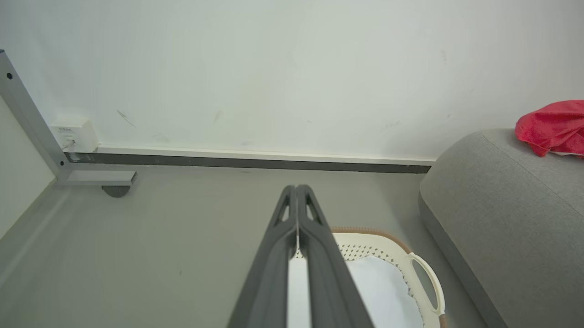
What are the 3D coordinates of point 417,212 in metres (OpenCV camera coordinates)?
(0.422, 0.131, 0.748)

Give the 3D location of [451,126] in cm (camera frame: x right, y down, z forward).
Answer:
(56.5, -17.1, 78.3)

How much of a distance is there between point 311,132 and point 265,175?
22.0 cm

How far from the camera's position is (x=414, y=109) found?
0.723 meters

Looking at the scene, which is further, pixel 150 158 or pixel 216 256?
pixel 150 158

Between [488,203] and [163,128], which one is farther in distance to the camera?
[163,128]

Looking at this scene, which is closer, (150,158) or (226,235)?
(226,235)

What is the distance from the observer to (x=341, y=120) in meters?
0.726

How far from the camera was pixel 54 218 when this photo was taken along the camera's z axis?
55.5 cm

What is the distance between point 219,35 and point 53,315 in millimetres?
700

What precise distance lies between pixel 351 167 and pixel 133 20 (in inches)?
30.68

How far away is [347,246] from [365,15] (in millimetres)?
561

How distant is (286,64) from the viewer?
596mm

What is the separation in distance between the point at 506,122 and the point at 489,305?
69.5cm

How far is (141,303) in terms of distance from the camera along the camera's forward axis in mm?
446

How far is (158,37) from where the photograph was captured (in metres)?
0.522

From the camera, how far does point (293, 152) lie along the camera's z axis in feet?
2.599

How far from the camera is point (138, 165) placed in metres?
0.743

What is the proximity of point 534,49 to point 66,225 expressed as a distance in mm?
1411

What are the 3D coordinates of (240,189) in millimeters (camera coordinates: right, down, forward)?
(-172, 52, 728)

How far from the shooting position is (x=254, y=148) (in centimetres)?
76.2

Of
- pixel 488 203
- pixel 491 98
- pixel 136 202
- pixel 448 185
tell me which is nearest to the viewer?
pixel 488 203

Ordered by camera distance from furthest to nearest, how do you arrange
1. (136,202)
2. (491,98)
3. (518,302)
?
(491,98) > (136,202) > (518,302)
